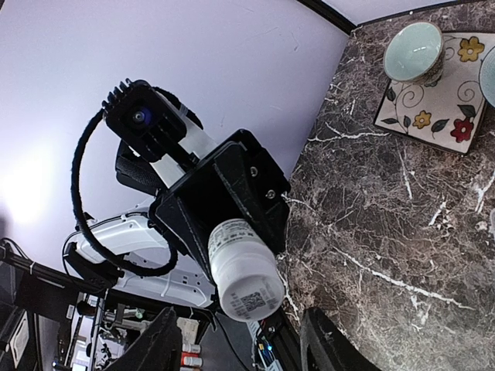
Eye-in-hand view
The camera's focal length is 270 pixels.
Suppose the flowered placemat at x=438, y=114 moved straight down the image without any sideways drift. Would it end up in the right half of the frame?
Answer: yes
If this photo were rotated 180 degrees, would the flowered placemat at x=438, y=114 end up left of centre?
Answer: yes
